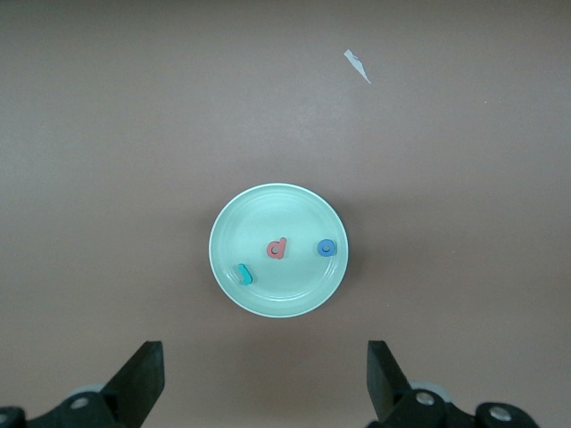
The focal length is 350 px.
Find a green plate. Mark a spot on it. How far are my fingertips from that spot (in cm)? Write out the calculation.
Where the fingertips would meet: pixel (266, 348), depth ≈ 16.4 cm
Green plate: pixel (270, 285), depth ≈ 51.6 cm
Forward = object depth - fingertip depth = 51.6 - 16.4 = 35.2 cm
Right of the fingertips ≈ -1.6 cm
Down from the fingertips ≈ 3.9 cm
Straight-line distance = sqrt(forward^2 + right^2 + down^2) = sqrt(35.2^2 + (-1.6)^2 + 3.9^2) = 35.5 cm
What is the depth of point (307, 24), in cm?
46.5
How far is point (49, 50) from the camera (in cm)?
48.5
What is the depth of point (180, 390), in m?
0.557
